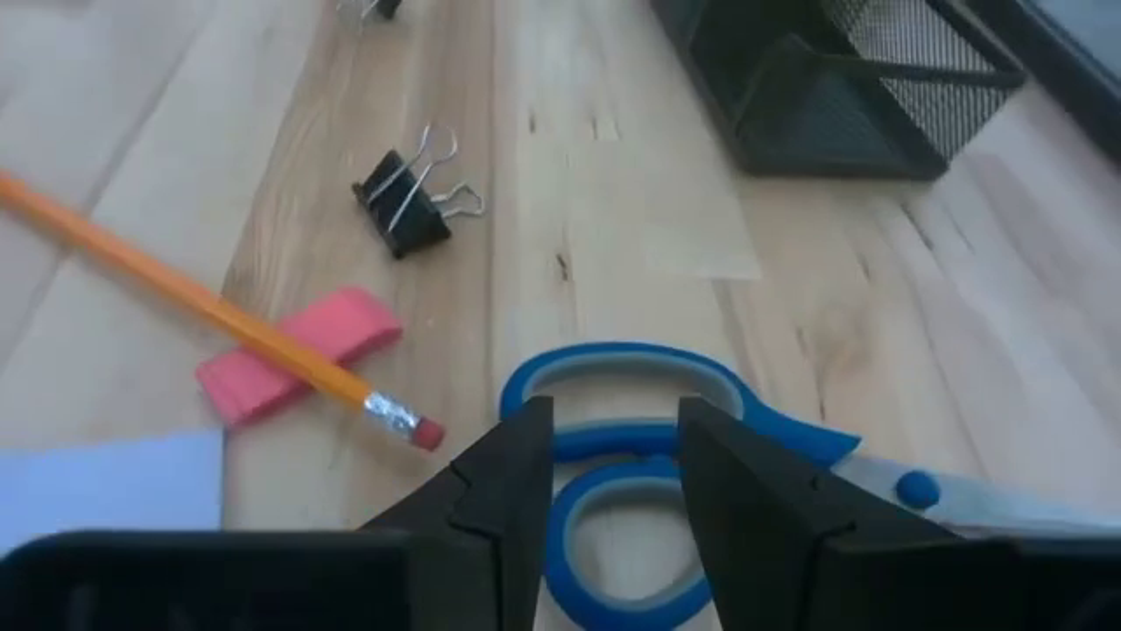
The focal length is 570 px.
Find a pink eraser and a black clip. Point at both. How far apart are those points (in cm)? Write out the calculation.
Pink eraser: at (347, 325), depth ~ 15.8 cm
Black clip: at (407, 212), depth ~ 17.8 cm
Gap across the image ~ 3.7 cm
Depth gap = 17.8 - 15.8 = 2.0 cm
Straight-line distance = sqrt(gap across the image**2 + depth gap**2) = sqrt(3.7**2 + 2.0**2) = 4.2 cm
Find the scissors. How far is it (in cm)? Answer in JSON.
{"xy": [955, 500], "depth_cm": 15.8}
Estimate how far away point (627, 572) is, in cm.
13.6
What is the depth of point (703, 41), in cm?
26.3
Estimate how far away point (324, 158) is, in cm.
20.1
